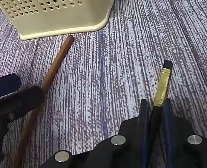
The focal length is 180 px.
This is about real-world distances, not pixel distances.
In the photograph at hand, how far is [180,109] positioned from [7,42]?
0.809ft

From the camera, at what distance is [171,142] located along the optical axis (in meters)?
0.08

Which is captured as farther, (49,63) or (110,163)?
(49,63)

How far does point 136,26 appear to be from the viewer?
0.576 ft

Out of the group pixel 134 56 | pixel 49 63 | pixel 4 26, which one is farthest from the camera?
pixel 4 26

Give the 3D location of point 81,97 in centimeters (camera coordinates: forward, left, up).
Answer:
(15.5, 1.9, -1.1)

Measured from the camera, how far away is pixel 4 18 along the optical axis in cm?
29.9

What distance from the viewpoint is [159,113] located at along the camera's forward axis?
12.3cm

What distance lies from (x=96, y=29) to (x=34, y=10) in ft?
0.25

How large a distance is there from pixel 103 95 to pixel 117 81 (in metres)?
0.02

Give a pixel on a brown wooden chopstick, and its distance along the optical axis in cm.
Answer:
(50, 76), 17.3 cm

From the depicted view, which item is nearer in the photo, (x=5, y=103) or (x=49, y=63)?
(x=5, y=103)

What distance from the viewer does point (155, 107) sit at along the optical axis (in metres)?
0.13

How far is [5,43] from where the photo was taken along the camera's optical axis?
0.805 feet

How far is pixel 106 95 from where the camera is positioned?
0.15 meters

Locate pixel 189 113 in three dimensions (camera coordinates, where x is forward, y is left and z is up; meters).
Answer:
(0.117, -0.058, -0.022)

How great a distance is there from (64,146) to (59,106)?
3.5cm

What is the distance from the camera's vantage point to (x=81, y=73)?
167 millimetres

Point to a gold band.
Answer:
(163, 85)
